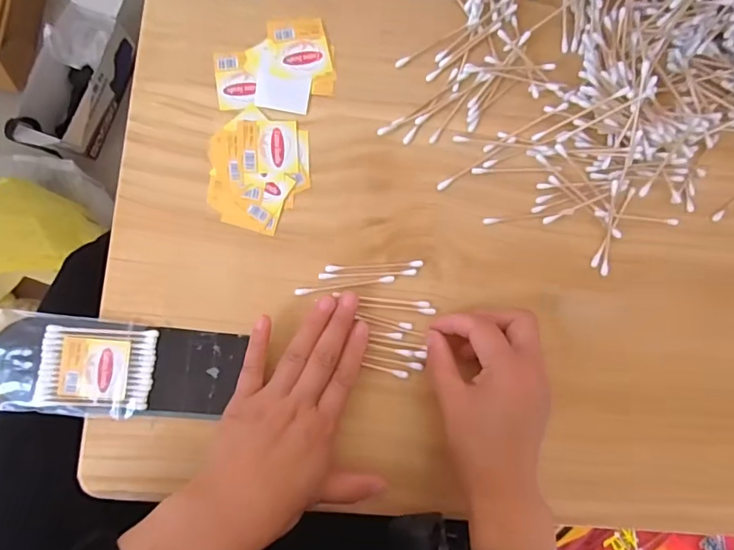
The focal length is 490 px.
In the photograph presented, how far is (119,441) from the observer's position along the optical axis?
33.7 cm

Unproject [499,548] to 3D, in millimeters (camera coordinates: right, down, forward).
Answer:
(75, 154, 277)

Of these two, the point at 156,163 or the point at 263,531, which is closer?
the point at 263,531

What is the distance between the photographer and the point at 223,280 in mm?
349

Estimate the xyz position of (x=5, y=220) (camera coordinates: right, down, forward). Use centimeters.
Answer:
(-46.0, -6.9, 62.5)

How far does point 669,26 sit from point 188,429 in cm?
46.7

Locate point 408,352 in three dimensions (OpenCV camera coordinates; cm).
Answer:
(3.0, 5.6, 35.5)

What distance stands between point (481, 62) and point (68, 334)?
356 mm

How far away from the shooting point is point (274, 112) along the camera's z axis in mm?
362

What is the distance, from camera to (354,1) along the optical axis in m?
0.369

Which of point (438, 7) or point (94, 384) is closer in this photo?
point (94, 384)

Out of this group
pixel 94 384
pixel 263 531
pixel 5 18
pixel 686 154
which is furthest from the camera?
pixel 5 18

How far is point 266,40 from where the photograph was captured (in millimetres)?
365

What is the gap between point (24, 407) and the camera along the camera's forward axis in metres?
0.332

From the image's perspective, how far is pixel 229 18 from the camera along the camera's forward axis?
1.191ft

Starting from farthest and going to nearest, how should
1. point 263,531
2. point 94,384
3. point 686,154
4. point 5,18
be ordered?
point 5,18
point 686,154
point 94,384
point 263,531

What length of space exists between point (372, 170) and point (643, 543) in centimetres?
93.8

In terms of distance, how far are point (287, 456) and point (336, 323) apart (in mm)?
92

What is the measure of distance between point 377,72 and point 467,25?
7.9cm

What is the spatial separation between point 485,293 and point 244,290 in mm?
176

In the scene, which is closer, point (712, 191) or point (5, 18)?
point (712, 191)

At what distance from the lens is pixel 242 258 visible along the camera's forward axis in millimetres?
351

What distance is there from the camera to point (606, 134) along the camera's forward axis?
1.264ft
